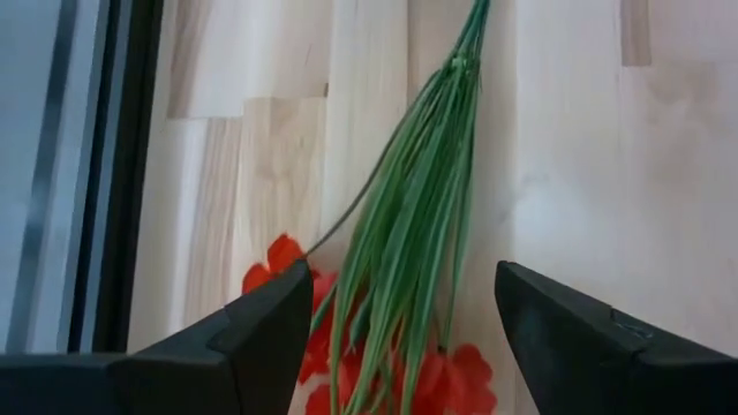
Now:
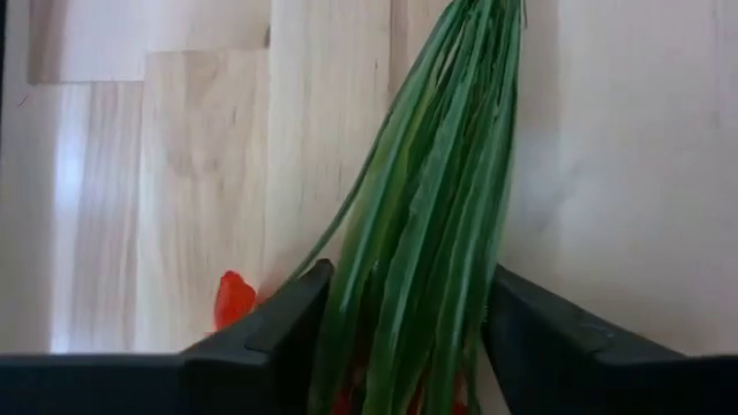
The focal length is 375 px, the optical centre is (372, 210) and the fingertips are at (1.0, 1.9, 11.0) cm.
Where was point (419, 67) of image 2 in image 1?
[411, 113]
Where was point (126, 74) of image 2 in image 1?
[231, 113]
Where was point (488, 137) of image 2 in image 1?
[455, 160]
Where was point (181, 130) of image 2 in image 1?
[266, 151]
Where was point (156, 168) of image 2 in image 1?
[248, 176]
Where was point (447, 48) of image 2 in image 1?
[430, 102]
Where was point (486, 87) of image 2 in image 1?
[454, 129]
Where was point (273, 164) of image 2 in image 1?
[327, 173]
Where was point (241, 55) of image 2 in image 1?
[308, 102]
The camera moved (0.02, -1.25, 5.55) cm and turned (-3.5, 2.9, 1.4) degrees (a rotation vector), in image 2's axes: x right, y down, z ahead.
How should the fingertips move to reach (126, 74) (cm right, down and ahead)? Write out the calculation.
Same point in image 1: (231, 113)
Lens distortion: small
With the camera's turn undone = (231, 113) rotated by (3.5, -2.9, -1.4) degrees = (203, 90)
Shift in x = 203 − 126 = 77 px
Pixels from centre = 203 − 372 = -169 px
Depth = (focal length × move right − pixels from centre × move ahead) ÷ shift = (375 × 0.02 − (-169) × 5.55) ÷ 77 = (7.5 − (-937.95)) ÷ 77 = 945.45 ÷ 77 = 12.3 cm
Right of the camera = (x − centre x) × depth ÷ focal length = (126 − 372) × 12.3 ÷ 375 = -8.1 cm
Down from the camera = (y − centre y) × depth ÷ focal length = (74 − 210) × 12.3 ÷ 375 = -4.5 cm
From the fingertips = (right, down, depth) − fingertips = (-8.1, -4.5, 12.3) − (1.0, 1.9, 11.0) = (-9.1, -6.4, 1.3) cm
Would the fingertips close on that exact spot? no
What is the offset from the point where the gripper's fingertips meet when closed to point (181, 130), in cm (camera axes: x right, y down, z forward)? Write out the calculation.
Same point in image 1: (266, 151)
Lens distortion: small
With the camera's turn undone = (266, 151) rotated by (3.5, -2.9, -1.4) degrees = (242, 129)
Shift in x = 242 − 181 = 61 px
Pixels from centre = 242 − 372 = -130 px
Depth = (focal length × move right − pixels from centre × move ahead) ÷ shift = (375 × 0.02 − (-130) × 5.55) ÷ 61 = (7.5 − (-721.5)) ÷ 61 = 729 ÷ 61 = 12.0 cm
Right of the camera = (x − centre x) × depth ÷ focal length = (181 − 372) × 12.0 ÷ 375 = -6.1 cm
Down from the camera = (y − centre y) × depth ÷ focal length = (130 − 210) × 12.0 ÷ 375 = -2.6 cm
From the fingertips = (right, down, depth) − fingertips = (-6.1, -2.6, 12.0) − (1.0, 1.9, 11.0) = (-7.1, -4.5, 1.0) cm
Would the fingertips close on that exact spot? no
